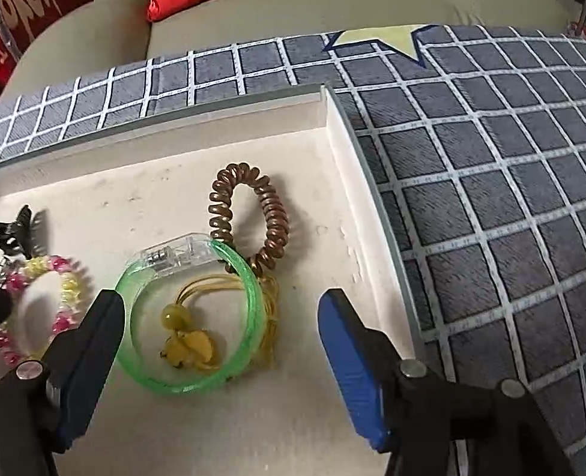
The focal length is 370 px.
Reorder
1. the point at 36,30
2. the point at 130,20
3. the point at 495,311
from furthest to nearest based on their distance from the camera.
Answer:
the point at 36,30, the point at 130,20, the point at 495,311

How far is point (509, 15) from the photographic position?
416mm

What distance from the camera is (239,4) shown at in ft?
1.698

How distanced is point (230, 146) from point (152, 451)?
0.590 feet

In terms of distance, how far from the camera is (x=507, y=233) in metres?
0.185

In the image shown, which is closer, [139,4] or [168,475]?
[168,475]

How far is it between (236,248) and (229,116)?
8.0 centimetres

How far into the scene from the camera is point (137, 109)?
0.259 m

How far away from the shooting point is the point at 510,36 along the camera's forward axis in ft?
0.894

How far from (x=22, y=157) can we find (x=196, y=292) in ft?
0.531

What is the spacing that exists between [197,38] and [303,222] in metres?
0.440

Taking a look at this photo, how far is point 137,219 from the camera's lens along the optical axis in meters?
0.202

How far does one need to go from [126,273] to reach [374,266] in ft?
0.398

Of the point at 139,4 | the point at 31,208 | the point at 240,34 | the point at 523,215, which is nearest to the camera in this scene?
the point at 523,215

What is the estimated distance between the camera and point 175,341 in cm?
15.9

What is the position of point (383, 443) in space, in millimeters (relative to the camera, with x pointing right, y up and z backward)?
(21, -44, -70)

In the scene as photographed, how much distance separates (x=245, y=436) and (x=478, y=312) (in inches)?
4.87

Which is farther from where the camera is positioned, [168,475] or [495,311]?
[495,311]

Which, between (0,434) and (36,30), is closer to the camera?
(0,434)

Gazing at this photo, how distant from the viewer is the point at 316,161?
0.216 m

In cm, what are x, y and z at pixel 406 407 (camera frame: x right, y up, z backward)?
(2.7, -3.8, -7.4)

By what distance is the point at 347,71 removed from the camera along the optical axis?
0.854 feet

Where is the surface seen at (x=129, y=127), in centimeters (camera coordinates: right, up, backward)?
(-9.8, 6.7, -20.2)
